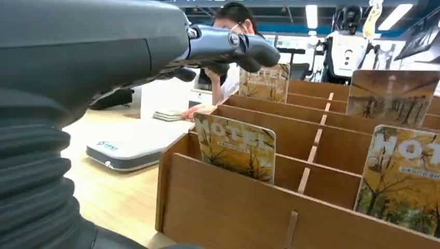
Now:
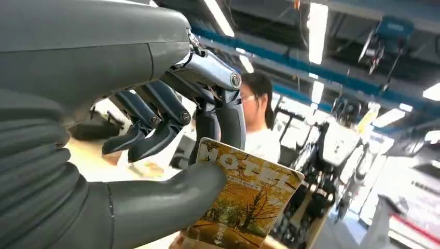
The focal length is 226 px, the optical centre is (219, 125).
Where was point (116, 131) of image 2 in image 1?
[130, 96]
